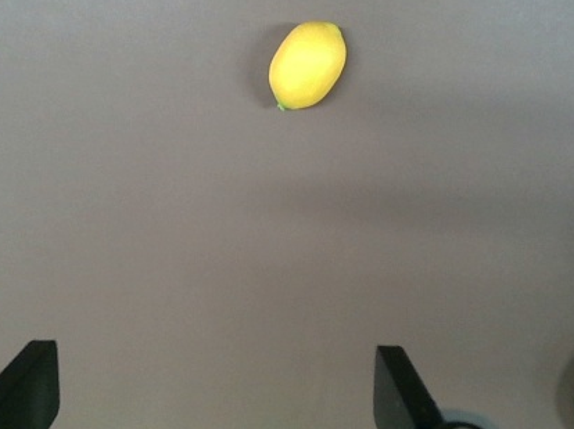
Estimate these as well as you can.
**Question:** Tell me how to nudge the arm so it's aiming right at the yellow lemon. [centimetres] Digits only. Count right and up as positive.
**Answer:** (6.3, 13.4)

**Question:** Given the gripper's current pointing direction, how far ahead of the fingertips is the yellow lemon in centimetres? Digits only.
**Answer:** 33.6

